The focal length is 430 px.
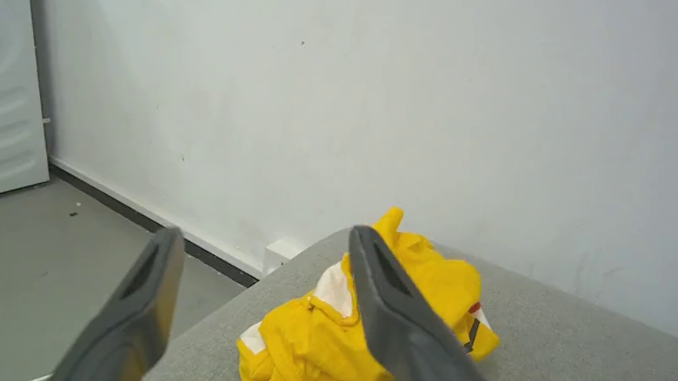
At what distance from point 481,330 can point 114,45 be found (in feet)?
3.641

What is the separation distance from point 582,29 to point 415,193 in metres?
0.327

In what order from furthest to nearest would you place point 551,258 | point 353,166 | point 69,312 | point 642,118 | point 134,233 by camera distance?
1. point 134,233
2. point 69,312
3. point 353,166
4. point 551,258
5. point 642,118

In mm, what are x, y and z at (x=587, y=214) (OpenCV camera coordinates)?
(332, 33, 624)

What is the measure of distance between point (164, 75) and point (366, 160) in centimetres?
56.0

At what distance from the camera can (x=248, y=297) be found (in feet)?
1.430

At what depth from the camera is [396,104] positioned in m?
0.713

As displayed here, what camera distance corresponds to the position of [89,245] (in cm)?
110.8

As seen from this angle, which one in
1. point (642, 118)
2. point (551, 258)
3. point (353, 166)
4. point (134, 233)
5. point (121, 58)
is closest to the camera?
point (642, 118)

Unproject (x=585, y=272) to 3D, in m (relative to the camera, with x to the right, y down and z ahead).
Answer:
(0.342, 0.116, 0.648)

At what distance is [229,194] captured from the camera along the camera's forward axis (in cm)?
98.7

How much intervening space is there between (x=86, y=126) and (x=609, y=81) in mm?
1314

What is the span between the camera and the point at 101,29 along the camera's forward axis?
106.3 cm

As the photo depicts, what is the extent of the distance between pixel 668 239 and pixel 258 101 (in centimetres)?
68.2

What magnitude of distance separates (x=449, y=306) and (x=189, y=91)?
818mm

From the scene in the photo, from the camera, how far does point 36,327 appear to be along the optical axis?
81.9cm

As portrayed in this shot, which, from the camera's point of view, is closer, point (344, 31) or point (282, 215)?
point (344, 31)

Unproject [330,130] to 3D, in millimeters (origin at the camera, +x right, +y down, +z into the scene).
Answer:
(-18, -109, 792)

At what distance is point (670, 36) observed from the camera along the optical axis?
52.2cm

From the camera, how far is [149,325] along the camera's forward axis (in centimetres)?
7.5

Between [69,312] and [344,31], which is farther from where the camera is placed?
[69,312]

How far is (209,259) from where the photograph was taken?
1.106m

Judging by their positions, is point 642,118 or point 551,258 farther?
point 551,258
